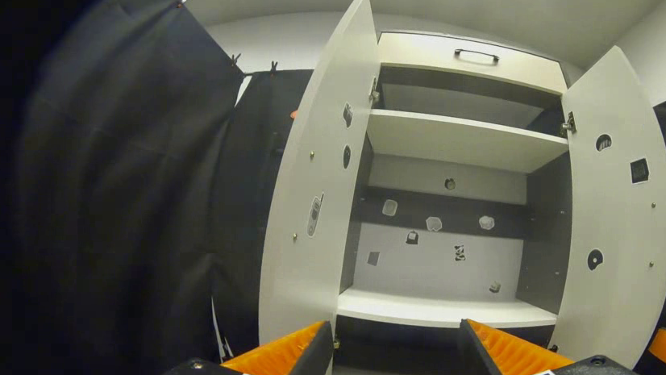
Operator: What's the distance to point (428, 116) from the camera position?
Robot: 0.490 m.
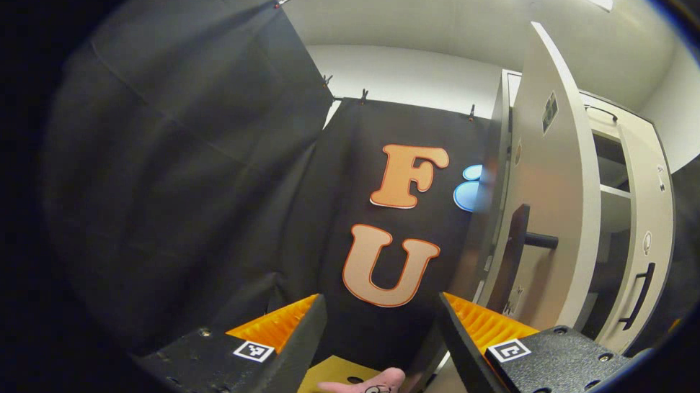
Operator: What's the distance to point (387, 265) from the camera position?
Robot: 0.752 m.
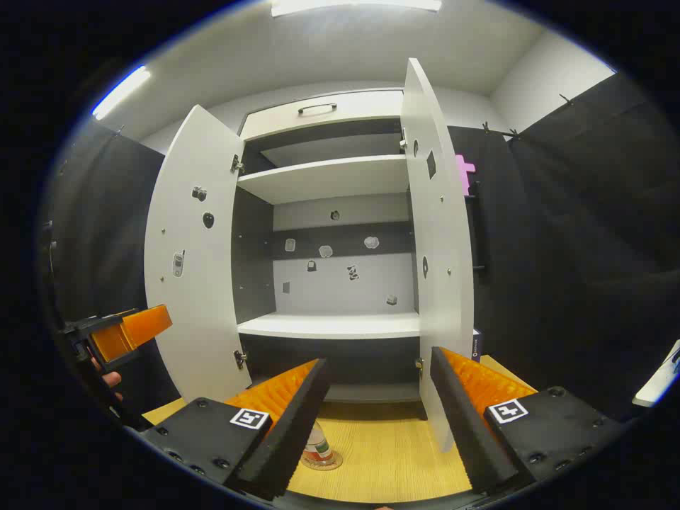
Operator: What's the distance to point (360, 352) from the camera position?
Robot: 0.796 m.
